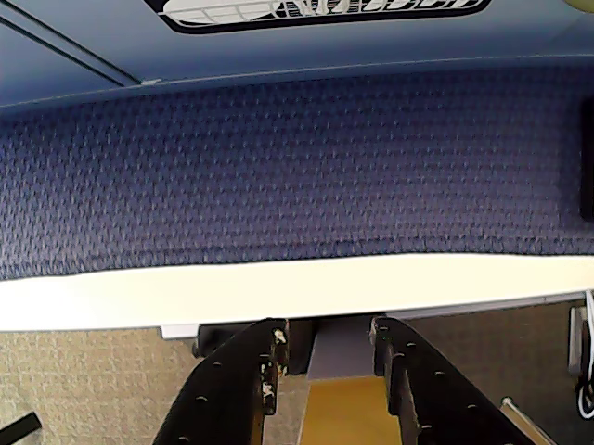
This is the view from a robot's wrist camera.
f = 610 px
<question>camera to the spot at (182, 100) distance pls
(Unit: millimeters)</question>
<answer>About 351 mm</answer>
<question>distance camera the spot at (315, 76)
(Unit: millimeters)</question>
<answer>About 350 mm</answer>
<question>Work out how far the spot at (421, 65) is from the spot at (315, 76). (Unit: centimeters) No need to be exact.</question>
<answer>About 6 cm</answer>
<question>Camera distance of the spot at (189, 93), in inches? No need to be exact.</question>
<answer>About 14 in</answer>
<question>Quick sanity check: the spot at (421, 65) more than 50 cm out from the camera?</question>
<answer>Nope</answer>
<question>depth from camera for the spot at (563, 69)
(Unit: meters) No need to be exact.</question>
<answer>About 0.35 m</answer>
